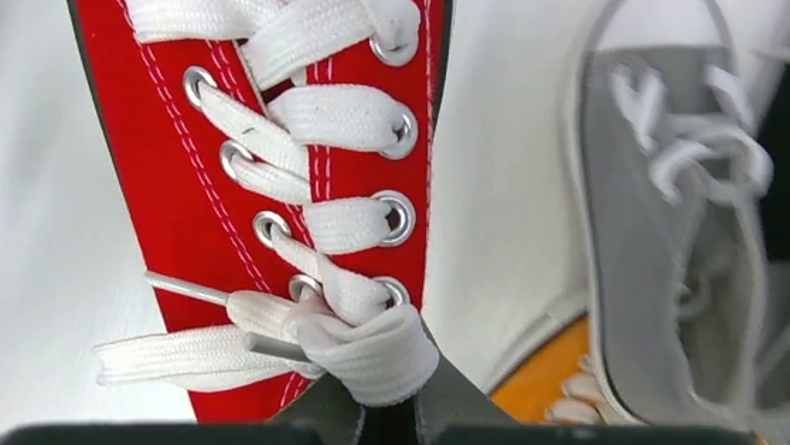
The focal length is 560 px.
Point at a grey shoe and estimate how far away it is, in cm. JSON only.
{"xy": [668, 165], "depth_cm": 24.6}
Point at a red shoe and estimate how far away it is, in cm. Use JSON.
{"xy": [264, 40], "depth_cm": 10.0}
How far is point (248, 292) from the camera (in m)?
0.124
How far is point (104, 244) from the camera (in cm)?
37.6
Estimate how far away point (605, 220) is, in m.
0.284
